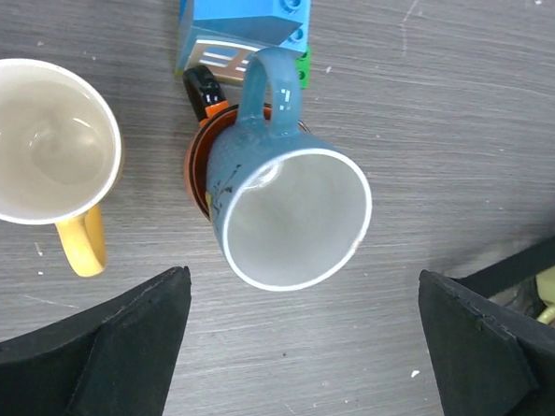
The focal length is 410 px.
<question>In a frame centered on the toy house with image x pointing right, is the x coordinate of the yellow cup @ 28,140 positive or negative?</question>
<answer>negative</answer>
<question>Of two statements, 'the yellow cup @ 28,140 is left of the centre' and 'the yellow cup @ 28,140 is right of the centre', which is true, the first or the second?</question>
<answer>the first</answer>
